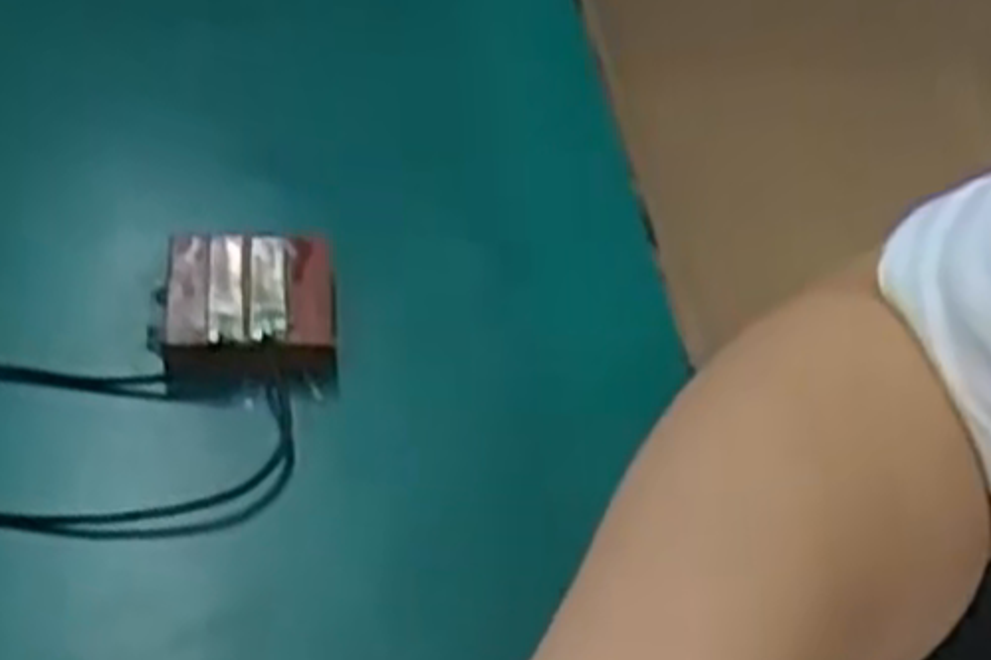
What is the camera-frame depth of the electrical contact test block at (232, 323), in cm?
42.5
